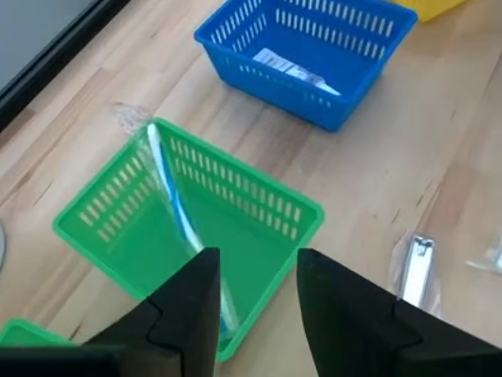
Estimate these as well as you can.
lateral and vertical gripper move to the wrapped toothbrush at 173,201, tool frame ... 4.5 cm to the left; 4.5 cm down.
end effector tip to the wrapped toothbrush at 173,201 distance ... 18.5 cm.
